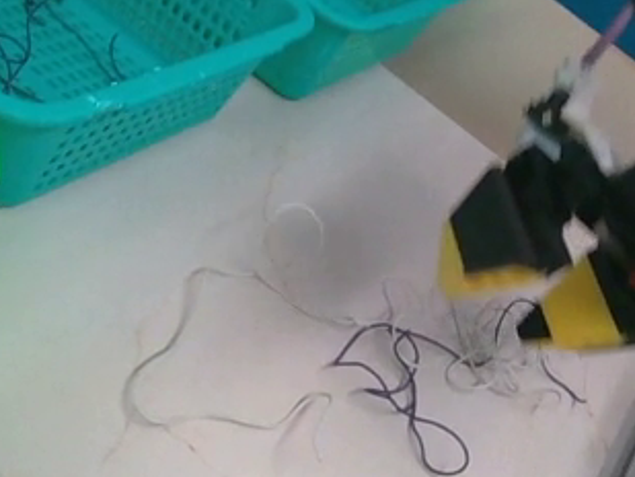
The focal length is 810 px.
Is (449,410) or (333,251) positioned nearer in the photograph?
(449,410)

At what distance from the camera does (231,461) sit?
0.422m

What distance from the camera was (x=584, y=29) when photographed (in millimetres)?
724

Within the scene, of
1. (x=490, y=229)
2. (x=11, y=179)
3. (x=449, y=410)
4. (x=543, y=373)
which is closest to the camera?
(x=490, y=229)

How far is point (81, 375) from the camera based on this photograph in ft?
1.400

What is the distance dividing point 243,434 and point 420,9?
381mm

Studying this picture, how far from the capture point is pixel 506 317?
1.914ft

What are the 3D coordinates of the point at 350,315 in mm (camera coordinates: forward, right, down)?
(526, 23, 50)

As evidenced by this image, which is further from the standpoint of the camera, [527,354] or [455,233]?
[527,354]

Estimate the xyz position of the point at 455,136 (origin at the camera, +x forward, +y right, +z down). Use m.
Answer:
(0.735, 0.128, -0.093)

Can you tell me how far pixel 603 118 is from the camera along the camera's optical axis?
0.743 metres

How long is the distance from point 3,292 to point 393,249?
0.265 meters

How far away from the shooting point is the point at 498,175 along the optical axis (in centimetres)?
38.2

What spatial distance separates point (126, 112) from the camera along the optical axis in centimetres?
47.3

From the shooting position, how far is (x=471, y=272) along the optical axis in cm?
37.5

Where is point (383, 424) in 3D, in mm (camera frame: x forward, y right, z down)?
(473, 40, 110)

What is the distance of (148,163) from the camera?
0.556 m

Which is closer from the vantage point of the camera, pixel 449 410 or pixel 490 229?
pixel 490 229

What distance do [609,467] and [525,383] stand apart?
0.258 feet

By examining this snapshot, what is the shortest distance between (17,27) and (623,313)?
454mm

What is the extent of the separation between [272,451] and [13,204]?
20.3 centimetres

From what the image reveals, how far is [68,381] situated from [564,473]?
0.302 m

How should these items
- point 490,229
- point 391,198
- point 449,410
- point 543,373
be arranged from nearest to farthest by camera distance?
point 490,229 < point 449,410 < point 543,373 < point 391,198
